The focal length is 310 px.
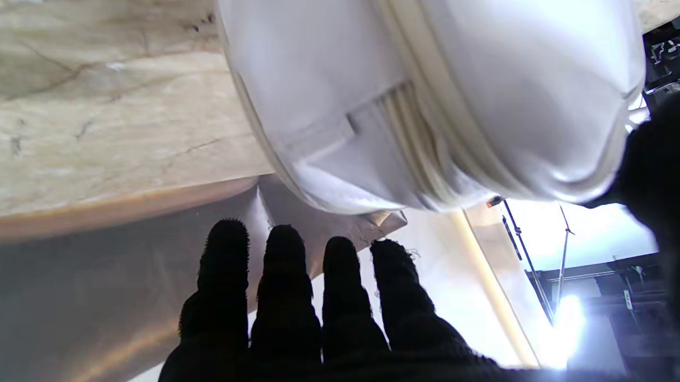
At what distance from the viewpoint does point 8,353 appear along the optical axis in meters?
0.294

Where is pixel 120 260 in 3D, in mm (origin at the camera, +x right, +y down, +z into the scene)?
(-283, 90, 394)

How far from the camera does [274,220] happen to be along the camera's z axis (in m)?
0.591

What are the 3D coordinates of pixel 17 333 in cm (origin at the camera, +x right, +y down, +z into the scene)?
(-32.5, 14.4, 30.5)

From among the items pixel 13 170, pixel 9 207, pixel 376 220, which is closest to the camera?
pixel 13 170

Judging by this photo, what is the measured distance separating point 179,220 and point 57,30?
14.40 inches

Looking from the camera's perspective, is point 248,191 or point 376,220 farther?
point 376,220

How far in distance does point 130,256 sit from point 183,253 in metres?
0.067

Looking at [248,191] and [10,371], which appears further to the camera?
[248,191]

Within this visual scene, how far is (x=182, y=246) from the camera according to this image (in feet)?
1.490

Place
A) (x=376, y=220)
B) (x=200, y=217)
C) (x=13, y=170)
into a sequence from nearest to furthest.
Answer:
(x=13, y=170)
(x=200, y=217)
(x=376, y=220)

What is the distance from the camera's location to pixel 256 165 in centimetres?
48.3

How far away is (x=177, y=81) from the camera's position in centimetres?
21.7

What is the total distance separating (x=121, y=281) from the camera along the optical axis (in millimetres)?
384

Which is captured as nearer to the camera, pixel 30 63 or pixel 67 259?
pixel 30 63

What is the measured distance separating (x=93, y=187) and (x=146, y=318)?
0.172m

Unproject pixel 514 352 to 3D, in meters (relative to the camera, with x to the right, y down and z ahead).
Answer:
(0.560, 0.520, 0.974)

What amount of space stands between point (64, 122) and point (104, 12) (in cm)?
11.3

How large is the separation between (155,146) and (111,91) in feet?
0.340

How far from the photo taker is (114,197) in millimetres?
395

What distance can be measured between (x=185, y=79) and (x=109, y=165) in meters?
0.159

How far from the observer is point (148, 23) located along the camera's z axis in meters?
0.161

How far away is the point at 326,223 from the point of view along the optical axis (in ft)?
2.238
